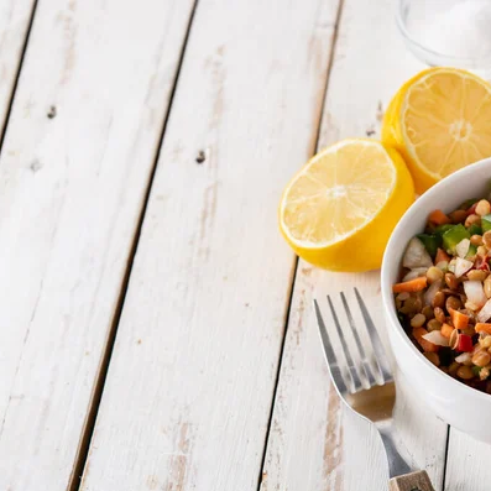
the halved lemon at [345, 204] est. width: 61 millimeters
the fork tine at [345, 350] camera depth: 603 millimeters
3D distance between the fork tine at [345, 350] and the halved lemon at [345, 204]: 65 millimeters
